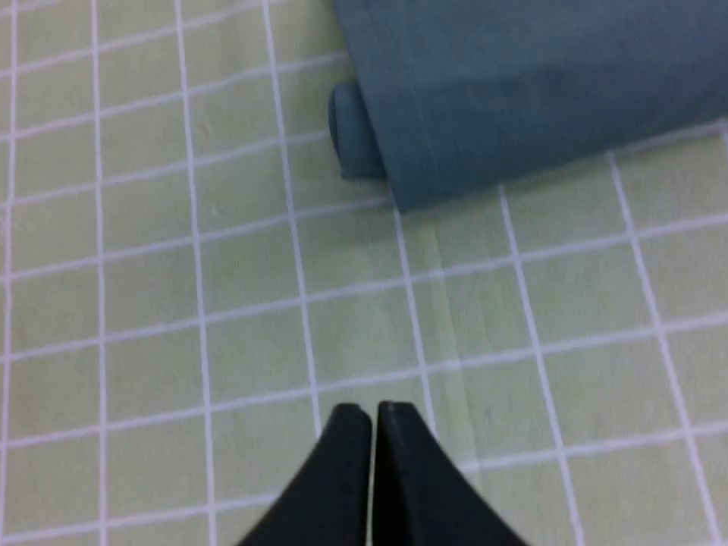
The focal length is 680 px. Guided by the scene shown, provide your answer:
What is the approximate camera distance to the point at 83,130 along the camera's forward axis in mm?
349

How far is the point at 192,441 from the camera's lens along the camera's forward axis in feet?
0.95

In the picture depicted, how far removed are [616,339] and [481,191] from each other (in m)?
0.08

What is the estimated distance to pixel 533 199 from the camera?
298 millimetres

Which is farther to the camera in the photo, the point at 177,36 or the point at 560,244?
the point at 177,36

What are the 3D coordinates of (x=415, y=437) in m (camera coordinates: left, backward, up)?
(-0.007, -0.100, -0.024)

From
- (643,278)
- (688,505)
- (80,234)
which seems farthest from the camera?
(80,234)

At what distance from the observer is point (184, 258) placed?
317mm

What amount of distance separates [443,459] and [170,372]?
0.23 metres

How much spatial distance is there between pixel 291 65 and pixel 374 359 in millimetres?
154

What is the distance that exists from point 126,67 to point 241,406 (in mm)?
190

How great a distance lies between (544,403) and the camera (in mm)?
271

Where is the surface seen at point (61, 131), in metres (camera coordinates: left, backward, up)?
(0.155, -0.351, 0.072)

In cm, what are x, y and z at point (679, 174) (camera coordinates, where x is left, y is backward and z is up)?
(-13.2, -29.0, 4.1)

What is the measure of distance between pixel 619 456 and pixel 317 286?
140mm

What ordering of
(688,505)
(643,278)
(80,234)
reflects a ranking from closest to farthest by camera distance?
(688,505) < (643,278) < (80,234)

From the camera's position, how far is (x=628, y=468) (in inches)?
10.18

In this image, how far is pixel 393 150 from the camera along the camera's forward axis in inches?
10.95

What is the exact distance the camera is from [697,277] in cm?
27.6

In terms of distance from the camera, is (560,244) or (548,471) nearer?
(548,471)

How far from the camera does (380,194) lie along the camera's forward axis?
0.31 metres

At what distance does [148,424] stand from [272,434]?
56 millimetres

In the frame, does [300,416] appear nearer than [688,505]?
No
